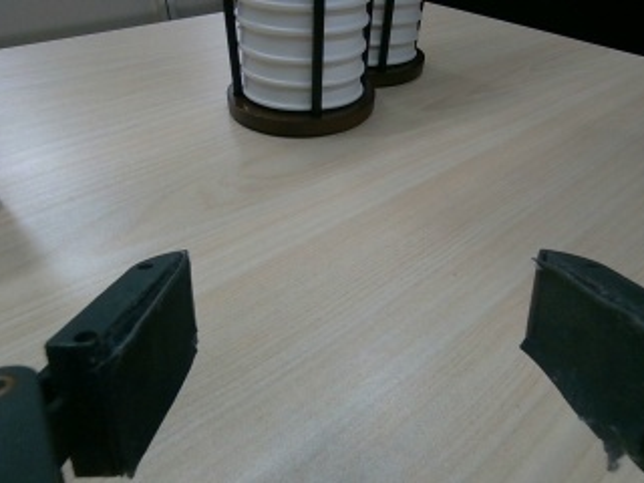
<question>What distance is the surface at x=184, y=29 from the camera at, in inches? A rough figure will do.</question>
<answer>Roughly 19 inches</answer>
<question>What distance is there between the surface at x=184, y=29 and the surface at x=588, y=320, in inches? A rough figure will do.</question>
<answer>Roughly 20 inches</answer>
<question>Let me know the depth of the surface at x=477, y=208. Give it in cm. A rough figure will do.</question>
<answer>Roughly 23 centimeters</answer>
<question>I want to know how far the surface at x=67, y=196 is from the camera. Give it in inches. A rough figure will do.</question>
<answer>Roughly 9 inches</answer>
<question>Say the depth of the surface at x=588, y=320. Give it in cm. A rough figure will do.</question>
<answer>Roughly 8 centimeters</answer>
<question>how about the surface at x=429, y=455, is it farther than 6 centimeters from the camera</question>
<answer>Yes</answer>
